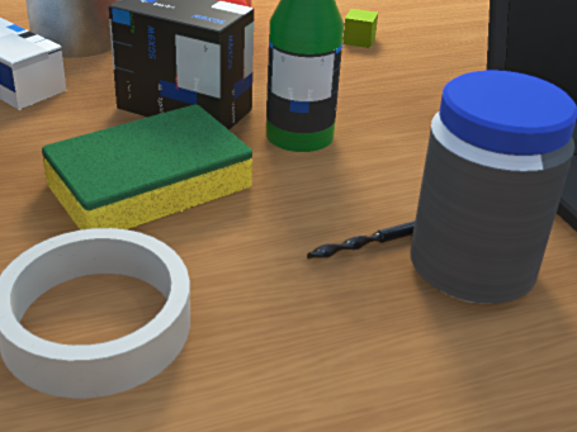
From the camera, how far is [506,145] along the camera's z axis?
0.347m

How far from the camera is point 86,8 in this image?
23.83 inches

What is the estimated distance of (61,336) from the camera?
1.220 feet

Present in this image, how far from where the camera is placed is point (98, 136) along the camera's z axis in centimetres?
47.1

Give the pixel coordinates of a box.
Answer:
(181, 55)

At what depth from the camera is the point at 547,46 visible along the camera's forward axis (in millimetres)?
514

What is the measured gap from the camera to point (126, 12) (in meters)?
0.507

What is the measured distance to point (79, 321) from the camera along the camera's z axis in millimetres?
381

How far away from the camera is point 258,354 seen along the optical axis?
1.214ft

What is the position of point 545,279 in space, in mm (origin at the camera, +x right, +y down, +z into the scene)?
(139, 34, 426)

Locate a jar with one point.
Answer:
[492, 184]

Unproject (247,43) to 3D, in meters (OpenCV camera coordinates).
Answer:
(-0.028, -0.120, 0.525)
